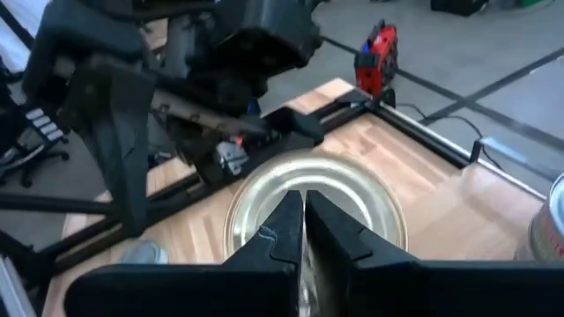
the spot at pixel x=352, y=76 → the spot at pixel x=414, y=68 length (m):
0.49
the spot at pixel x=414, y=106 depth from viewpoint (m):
1.95
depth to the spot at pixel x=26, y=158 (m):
2.65
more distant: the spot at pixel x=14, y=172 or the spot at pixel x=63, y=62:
spot at pixel x=14, y=172
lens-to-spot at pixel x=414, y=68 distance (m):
2.29
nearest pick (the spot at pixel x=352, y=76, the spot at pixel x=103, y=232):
spot at pixel x=103, y=232
